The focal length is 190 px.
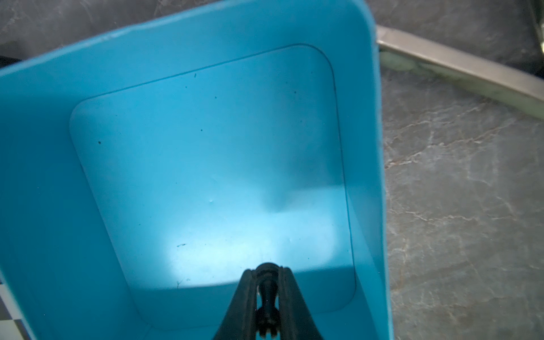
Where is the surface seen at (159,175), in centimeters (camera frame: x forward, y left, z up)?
(13.6, 7.6, -0.5)

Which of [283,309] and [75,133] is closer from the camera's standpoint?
[283,309]

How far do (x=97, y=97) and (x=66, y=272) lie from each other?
10.5 cm

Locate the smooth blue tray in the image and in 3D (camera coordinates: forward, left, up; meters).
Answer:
[44, 176], at (0.114, 0.133, -0.004)

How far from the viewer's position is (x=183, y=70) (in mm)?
115

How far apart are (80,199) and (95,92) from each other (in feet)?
0.229

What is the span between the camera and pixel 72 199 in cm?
12.7

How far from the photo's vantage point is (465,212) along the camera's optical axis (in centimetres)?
13.0

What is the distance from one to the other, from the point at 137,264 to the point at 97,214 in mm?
47

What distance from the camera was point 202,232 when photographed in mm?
144

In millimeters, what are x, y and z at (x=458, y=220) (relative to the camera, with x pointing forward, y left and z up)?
(131, -133, -34)

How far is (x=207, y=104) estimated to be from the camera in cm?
12.3

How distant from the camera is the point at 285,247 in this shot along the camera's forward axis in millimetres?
142

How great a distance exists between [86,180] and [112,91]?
0.065 meters

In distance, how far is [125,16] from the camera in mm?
118

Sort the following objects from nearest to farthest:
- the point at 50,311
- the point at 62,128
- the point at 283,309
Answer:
the point at 283,309
the point at 50,311
the point at 62,128

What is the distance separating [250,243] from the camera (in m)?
0.143

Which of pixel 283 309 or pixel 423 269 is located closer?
pixel 283 309
